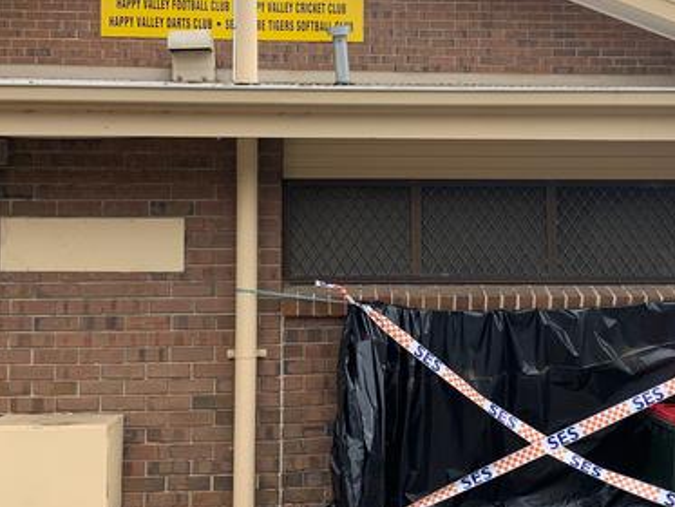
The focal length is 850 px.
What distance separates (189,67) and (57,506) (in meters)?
2.69

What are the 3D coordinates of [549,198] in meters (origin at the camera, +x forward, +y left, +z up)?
(5.19, -1.32, 0.34)

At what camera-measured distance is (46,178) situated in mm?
5138

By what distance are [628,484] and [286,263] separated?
239cm

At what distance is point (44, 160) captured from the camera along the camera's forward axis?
5.14m

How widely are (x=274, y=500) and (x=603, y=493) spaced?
199cm

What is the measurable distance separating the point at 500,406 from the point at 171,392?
77.1 inches

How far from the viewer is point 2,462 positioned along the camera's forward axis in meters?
4.66

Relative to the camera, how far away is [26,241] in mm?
5142

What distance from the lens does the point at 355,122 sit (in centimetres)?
462

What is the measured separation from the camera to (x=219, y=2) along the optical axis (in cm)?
580

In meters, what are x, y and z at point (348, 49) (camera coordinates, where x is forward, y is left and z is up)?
(5.75, -0.08, 1.39)

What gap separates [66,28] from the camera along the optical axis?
570 cm

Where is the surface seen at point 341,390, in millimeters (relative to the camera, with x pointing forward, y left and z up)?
(4911, -25, -787)

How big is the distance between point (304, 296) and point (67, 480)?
5.35 ft

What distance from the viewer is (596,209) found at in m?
5.21

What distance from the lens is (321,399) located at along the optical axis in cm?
514

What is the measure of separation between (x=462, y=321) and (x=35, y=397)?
8.36 ft
